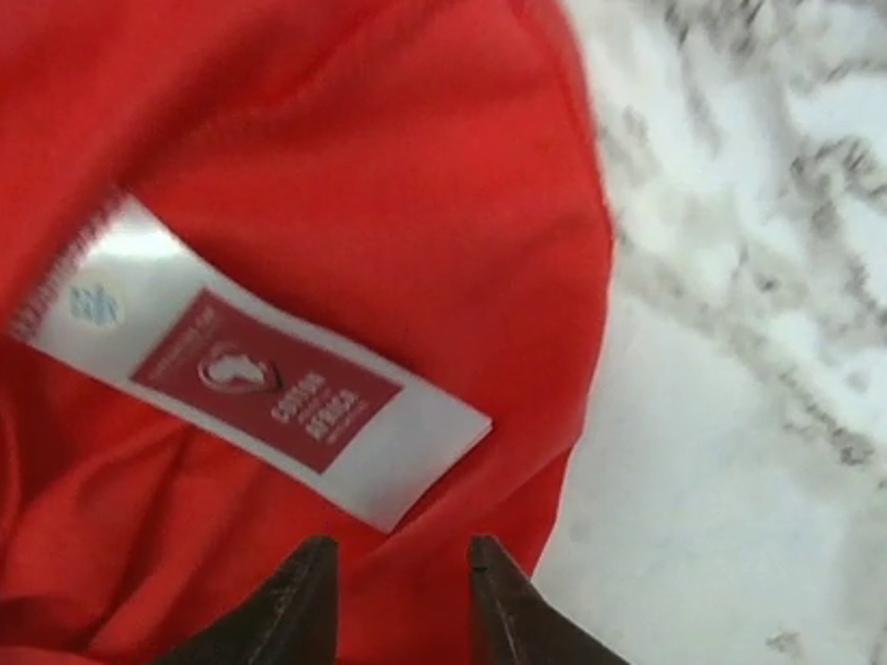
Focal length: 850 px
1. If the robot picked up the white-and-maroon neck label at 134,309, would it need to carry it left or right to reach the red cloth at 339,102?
right
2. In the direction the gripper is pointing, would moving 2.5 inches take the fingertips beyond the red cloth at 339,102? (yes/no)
yes
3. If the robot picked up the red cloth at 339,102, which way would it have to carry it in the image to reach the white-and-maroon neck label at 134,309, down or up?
down
